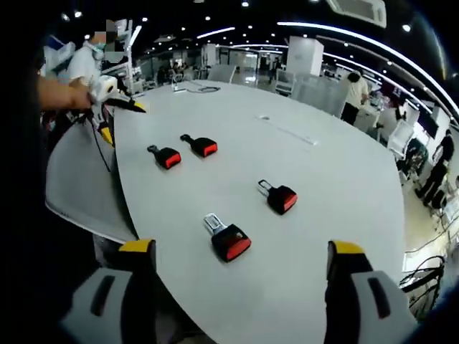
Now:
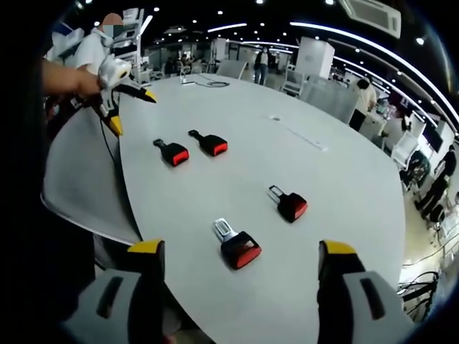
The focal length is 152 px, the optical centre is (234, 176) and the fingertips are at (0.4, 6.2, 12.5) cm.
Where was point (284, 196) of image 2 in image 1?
[273, 189]
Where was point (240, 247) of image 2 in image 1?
[229, 239]
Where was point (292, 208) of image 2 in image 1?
[281, 201]
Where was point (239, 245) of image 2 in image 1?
[229, 237]
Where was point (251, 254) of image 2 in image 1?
[240, 245]
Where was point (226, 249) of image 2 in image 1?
[216, 241]
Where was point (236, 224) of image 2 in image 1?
[226, 218]
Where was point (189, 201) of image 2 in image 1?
[181, 199]
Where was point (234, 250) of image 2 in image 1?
[224, 243]
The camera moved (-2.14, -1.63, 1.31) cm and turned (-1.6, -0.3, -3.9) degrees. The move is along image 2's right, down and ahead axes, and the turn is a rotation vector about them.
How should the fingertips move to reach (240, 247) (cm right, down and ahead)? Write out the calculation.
In image 1: (229, 239)
Lens distortion: too large to triangulate
Depth by eye: about 20.5 cm
Right of the camera: about 0.9 cm
Down from the camera: about 10.5 cm
Offset = (right, down, depth) - fingertips = (0.9, 10.5, 20.5) - (0.4, 6.2, 12.5) = (0.5, 4.3, 8.0) cm
Between the fingers? no
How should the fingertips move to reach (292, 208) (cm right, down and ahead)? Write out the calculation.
In image 1: (281, 201)
Lens distortion: too large to triangulate
Depth by eye: about 26.1 cm
Right of the camera: about 10.6 cm
Down from the camera: about 6.0 cm
Offset = (right, down, depth) - fingertips = (10.6, 6.0, 26.1) - (0.4, 6.2, 12.5) = (10.2, -0.2, 13.6) cm
Between the fingers? no
